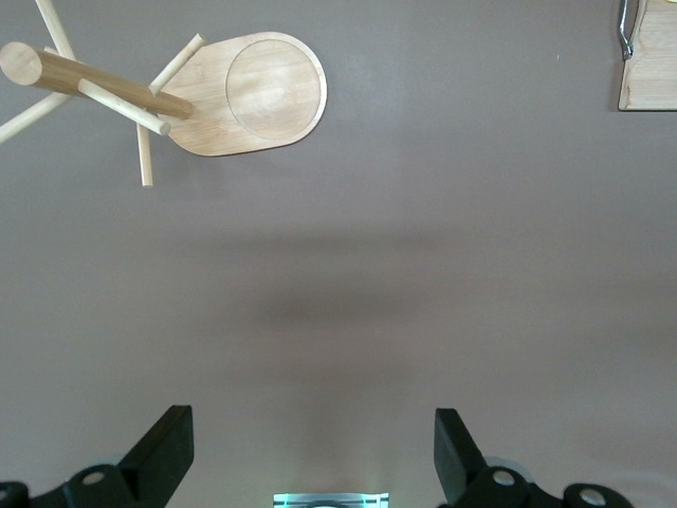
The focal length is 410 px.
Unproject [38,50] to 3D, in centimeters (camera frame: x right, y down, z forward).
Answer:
(-19.9, -13.7, 26.8)

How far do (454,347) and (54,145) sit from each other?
2.027 ft

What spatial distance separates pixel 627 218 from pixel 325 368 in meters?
0.487

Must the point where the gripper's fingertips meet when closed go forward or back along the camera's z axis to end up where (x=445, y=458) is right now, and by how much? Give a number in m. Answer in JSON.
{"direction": "back", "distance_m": 0.031}

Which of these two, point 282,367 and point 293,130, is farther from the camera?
point 282,367

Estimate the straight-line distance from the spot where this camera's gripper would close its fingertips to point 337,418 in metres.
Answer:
0.518

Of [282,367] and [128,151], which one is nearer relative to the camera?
[128,151]

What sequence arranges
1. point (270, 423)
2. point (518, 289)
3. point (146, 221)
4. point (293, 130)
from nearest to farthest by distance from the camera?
point (293, 130) → point (146, 221) → point (518, 289) → point (270, 423)

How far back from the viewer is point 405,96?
0.524m

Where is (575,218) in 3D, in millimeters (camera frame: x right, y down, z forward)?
(329, -56, 572)

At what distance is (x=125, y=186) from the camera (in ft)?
1.779

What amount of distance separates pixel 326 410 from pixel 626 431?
0.497 metres

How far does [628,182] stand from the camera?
1.841 feet

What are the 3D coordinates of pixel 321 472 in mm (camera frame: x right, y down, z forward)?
(-34, 353, 672)

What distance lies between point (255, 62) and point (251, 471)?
0.612 m

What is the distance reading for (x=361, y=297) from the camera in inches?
23.36

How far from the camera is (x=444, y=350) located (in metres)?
0.620

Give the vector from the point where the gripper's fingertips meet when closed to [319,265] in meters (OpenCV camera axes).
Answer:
(-0.020, -0.053, 0.415)

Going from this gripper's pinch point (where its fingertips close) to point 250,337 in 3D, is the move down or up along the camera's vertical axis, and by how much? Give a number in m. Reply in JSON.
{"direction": "down", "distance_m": 0.053}

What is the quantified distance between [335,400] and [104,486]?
564 millimetres

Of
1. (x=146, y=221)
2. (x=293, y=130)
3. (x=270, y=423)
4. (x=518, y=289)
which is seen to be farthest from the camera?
(x=270, y=423)

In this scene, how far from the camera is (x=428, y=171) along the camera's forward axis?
0.549 meters

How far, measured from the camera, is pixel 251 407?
0.636 metres

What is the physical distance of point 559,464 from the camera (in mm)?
682

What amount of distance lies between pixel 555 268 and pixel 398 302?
0.233 metres

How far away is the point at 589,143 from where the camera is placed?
0.546 m

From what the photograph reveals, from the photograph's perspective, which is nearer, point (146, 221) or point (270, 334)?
point (146, 221)
